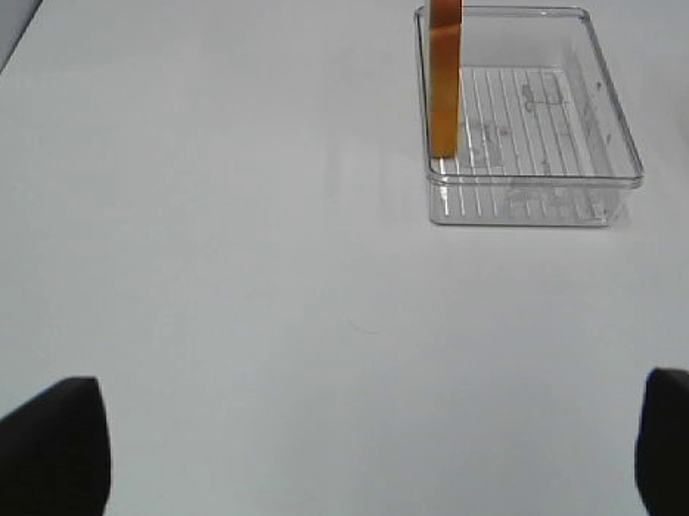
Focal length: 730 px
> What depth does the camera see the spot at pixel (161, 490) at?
0.36 meters
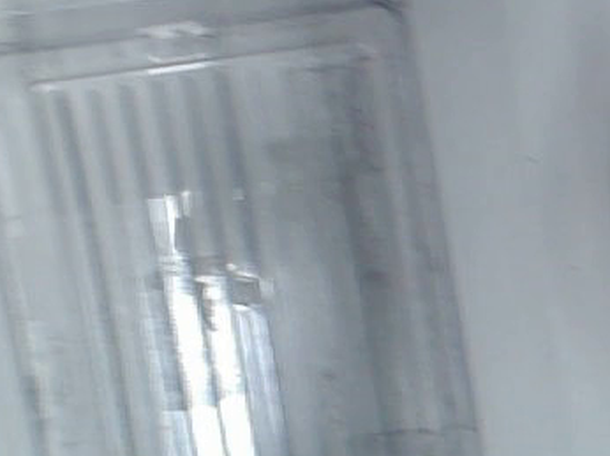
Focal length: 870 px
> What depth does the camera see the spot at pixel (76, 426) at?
0.31 meters
